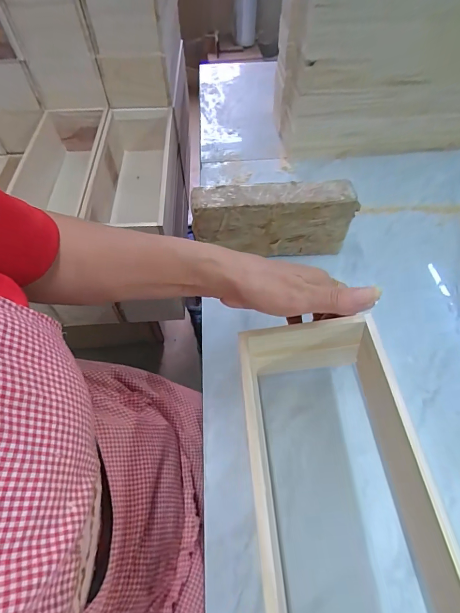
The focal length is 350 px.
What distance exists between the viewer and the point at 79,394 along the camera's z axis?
22.7 centimetres

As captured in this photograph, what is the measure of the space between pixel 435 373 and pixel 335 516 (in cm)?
20.0

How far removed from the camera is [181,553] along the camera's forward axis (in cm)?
38.9

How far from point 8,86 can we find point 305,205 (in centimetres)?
62.4

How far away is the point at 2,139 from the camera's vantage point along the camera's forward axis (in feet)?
2.409

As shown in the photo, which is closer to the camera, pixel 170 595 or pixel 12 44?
pixel 170 595

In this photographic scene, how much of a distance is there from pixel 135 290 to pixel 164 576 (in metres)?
0.298

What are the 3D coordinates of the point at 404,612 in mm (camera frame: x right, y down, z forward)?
(145, 255, 296)

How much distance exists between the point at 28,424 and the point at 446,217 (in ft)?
2.007

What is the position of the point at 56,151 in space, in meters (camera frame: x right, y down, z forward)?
(-0.377, -0.338, 0.759)

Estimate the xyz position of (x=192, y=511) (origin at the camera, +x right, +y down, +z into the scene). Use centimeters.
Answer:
(-4.4, 24.1, 41.8)

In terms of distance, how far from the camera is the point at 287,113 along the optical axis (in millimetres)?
642

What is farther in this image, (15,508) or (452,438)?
(452,438)

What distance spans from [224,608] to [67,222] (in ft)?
1.183

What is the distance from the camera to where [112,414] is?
392 millimetres

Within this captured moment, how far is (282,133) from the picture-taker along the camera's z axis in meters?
0.676

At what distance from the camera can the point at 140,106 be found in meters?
0.697

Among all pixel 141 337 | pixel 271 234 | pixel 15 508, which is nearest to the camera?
pixel 15 508

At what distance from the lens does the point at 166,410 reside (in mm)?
466

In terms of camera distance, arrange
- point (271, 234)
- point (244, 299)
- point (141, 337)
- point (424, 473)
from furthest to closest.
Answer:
point (141, 337) → point (271, 234) → point (424, 473) → point (244, 299)

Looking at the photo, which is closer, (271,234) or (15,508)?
(15,508)

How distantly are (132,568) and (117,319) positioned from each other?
46.6cm

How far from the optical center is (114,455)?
36.7 cm
